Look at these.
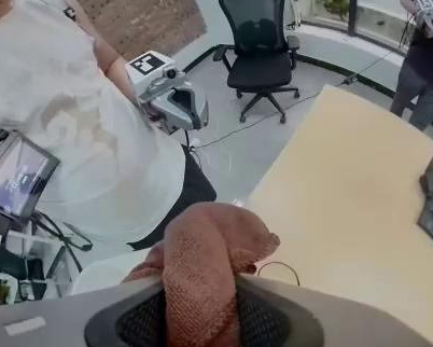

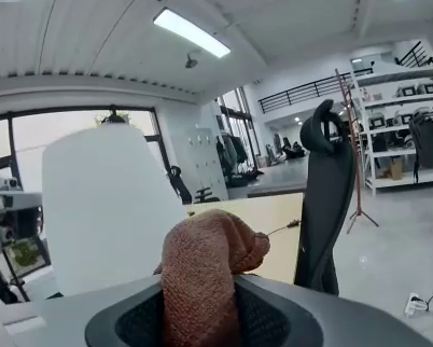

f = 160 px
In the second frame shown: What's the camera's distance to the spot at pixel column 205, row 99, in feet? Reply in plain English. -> Approximately 13.0 ft.
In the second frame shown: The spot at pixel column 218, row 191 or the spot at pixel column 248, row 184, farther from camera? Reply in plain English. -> The spot at pixel column 248, row 184 is the more distant one.
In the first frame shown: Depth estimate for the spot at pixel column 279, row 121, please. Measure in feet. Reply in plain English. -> Depth: 5.0 ft.
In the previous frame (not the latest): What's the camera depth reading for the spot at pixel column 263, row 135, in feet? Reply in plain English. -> Looks like 4.9 ft.
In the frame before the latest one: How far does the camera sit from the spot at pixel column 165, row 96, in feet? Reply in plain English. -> 0.9 ft from the camera.
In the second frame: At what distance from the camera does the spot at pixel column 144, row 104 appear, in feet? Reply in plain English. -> Roughly 10.1 ft.
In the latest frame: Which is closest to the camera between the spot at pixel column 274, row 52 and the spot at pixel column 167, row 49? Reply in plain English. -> The spot at pixel column 167, row 49.
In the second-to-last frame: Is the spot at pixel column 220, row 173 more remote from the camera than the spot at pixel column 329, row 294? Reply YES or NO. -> YES
